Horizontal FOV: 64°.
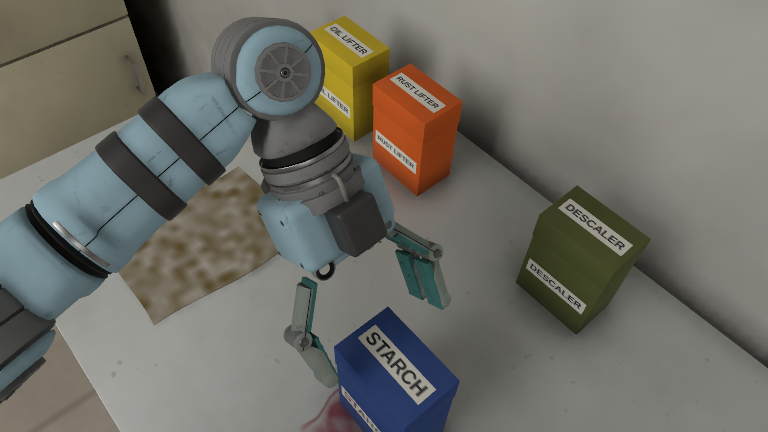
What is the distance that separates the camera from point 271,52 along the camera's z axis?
0.364m

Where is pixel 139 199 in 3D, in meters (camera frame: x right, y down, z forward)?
(-0.145, -0.010, 0.363)

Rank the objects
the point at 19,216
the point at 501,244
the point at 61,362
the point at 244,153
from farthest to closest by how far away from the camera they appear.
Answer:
the point at 61,362 > the point at 244,153 > the point at 501,244 > the point at 19,216

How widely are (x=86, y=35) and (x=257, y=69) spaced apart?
132.8cm

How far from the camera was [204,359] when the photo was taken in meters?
0.651

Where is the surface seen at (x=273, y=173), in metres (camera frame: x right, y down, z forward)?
(-0.074, -0.028, 0.409)

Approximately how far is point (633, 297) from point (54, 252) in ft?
1.990

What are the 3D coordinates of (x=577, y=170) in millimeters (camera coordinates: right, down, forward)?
(241, -57, 760)

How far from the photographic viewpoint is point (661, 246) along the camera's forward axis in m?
0.718

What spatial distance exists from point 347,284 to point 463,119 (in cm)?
32.1

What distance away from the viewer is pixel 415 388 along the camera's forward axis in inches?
19.74

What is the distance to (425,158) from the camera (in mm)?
746

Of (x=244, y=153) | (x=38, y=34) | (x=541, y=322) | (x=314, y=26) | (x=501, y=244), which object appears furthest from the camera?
(x=38, y=34)

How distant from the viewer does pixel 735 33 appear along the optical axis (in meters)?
0.527

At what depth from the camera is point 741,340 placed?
2.290 ft

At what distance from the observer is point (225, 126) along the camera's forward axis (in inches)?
14.69

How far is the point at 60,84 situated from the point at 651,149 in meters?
1.398

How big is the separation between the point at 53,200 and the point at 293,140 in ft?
0.467

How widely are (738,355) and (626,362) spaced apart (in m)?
0.127

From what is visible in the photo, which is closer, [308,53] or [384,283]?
[308,53]

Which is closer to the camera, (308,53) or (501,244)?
(308,53)

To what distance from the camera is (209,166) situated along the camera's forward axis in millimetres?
376

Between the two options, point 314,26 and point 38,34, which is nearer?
point 314,26
